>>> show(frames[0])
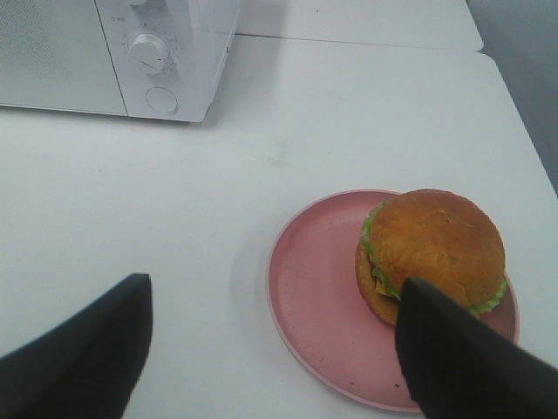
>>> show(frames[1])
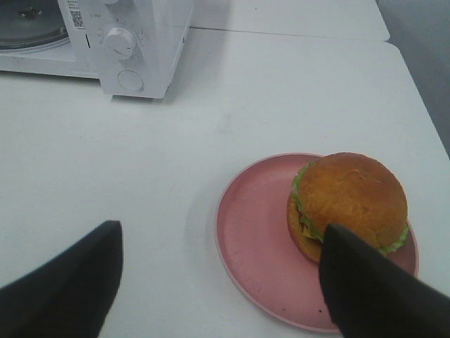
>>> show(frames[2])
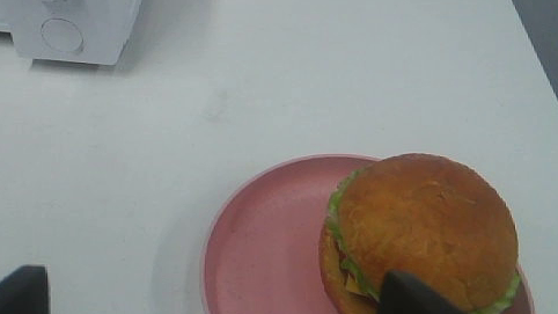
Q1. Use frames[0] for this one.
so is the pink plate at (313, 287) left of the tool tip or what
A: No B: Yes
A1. A: No

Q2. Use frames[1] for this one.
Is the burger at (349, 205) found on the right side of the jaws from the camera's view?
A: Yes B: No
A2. A: Yes

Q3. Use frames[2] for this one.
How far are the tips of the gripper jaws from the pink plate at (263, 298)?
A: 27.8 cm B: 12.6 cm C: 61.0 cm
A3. A: 27.8 cm

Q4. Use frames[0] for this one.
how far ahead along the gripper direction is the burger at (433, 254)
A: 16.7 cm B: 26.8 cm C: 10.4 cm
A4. A: 16.7 cm

